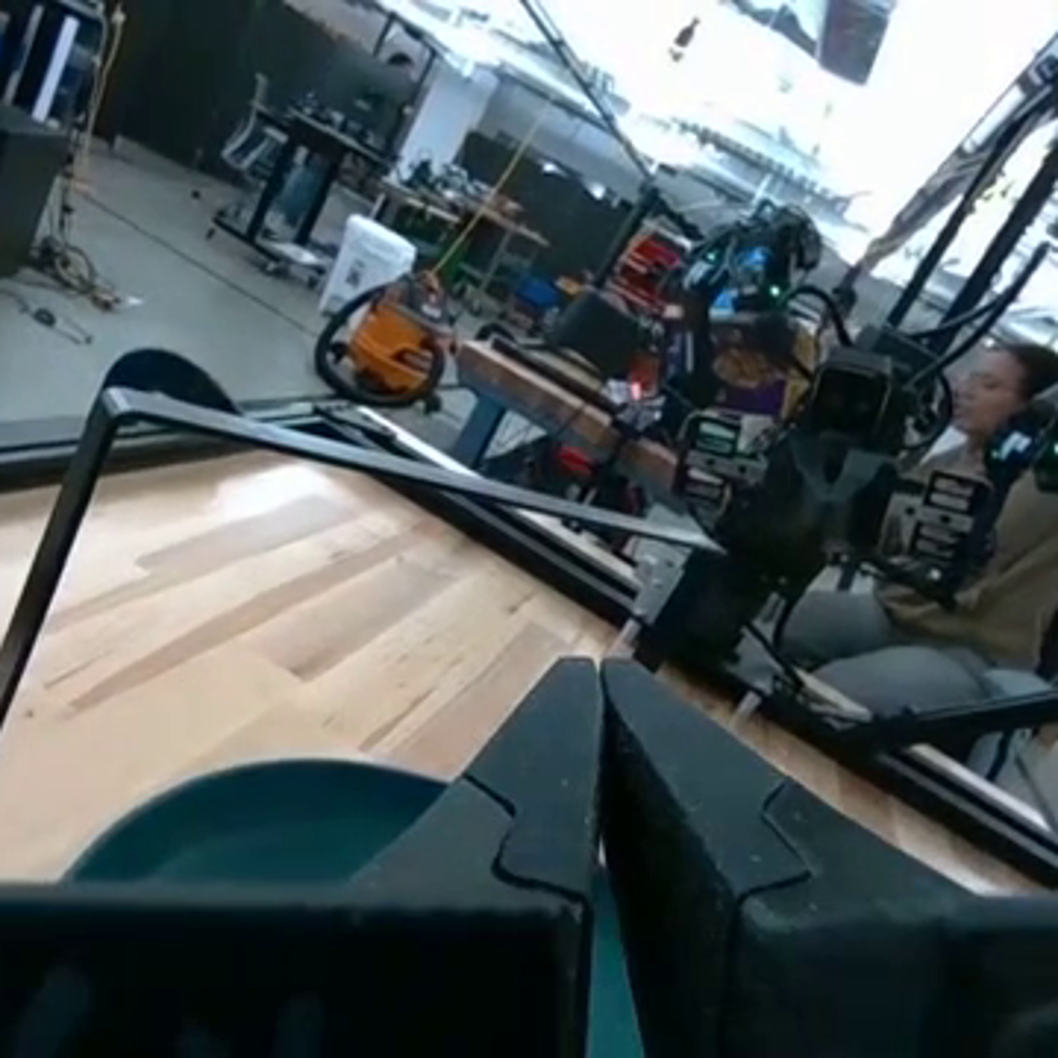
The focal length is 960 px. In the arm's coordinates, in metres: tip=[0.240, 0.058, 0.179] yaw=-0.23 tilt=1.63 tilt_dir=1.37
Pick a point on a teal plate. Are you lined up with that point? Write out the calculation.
Teal plate: at (289, 821)
Where the gripper would land if it went straight down: below the picture
Offset right in the picture ~ -0.021 m
Offset up in the picture ~ 0.128 m
Picture right, in the arm's axes = (cos(yaw), sin(yaw)) = (cos(-0.23), sin(-0.23)) = (0.974, -0.228)
Picture up, in the arm's axes = (-sin(yaw), cos(yaw)) = (0.228, 0.974)
Move = offset right * picture right + offset up * picture up = -0.021 * (0.974, -0.228) + 0.128 * (0.228, 0.974) = (0.009, 0.129) m
Target = tip + move = (0.240, 0.058) + (0.009, 0.129) = (0.249, 0.187) m
Length of the move = sqrt(0.009**2 + 0.129**2) = 0.129 m
Lined up (within 0.02 m)? 0.129 >= 0.02, so no
